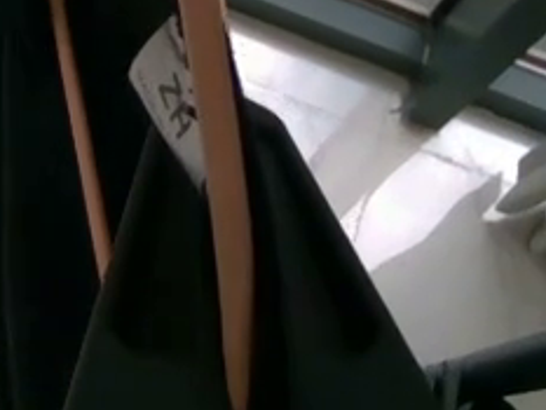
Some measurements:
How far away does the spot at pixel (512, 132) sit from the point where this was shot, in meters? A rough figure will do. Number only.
1.3
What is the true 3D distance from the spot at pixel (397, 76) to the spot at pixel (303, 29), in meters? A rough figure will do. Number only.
0.2
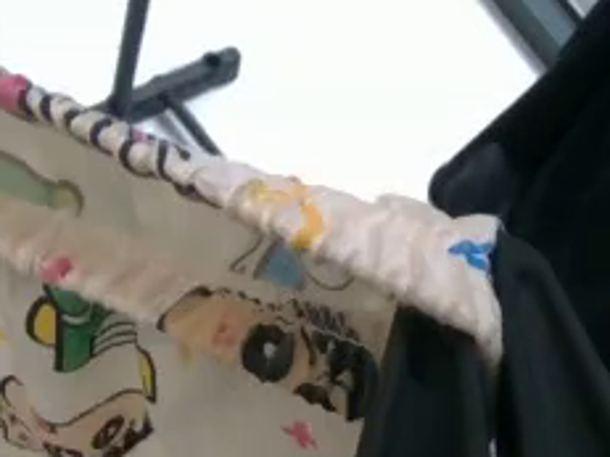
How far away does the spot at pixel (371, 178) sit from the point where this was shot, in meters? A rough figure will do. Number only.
1.2
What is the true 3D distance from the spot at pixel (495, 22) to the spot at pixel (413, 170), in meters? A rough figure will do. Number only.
0.4
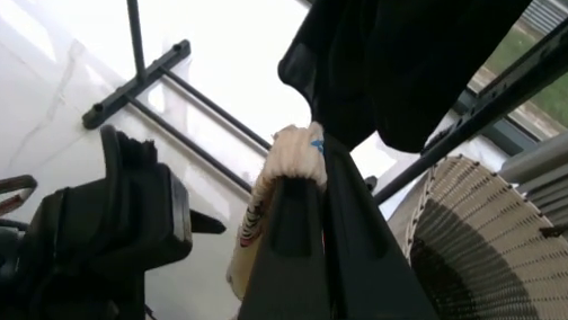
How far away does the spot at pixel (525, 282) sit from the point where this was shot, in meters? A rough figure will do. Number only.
0.8
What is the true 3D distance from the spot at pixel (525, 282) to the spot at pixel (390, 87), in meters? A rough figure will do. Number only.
0.6
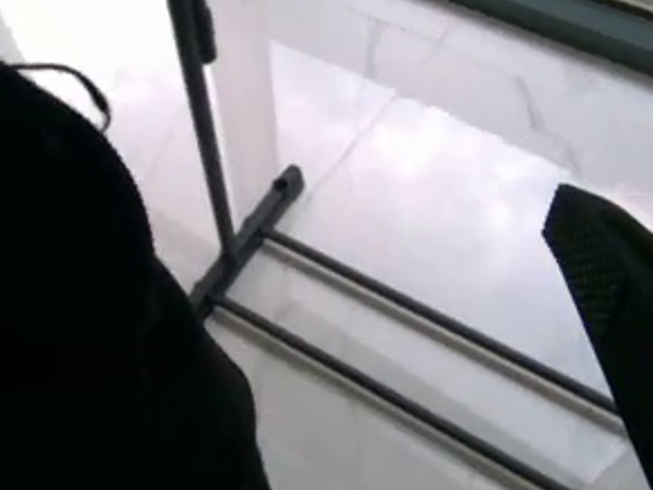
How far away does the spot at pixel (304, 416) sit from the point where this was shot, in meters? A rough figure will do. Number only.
1.0
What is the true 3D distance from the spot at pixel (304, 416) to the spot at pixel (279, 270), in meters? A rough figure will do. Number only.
0.2
